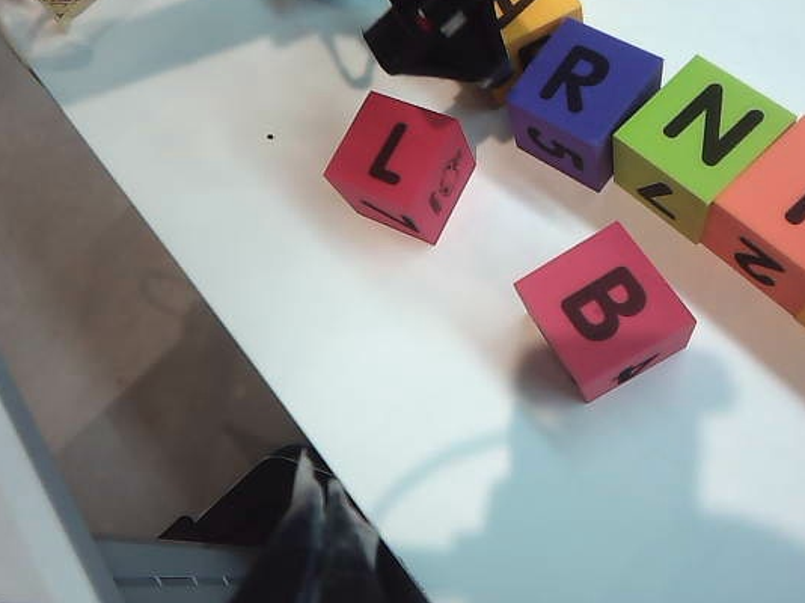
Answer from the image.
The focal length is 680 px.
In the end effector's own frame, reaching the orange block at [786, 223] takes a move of 0.158 m to the right, 0.051 m down and 0.170 m forward.
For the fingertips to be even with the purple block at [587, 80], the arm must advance 0.241 m.
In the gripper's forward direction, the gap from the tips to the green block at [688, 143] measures 0.205 m.
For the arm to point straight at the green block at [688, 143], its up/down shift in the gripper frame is 0.034 m down.
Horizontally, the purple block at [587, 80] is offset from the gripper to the right.
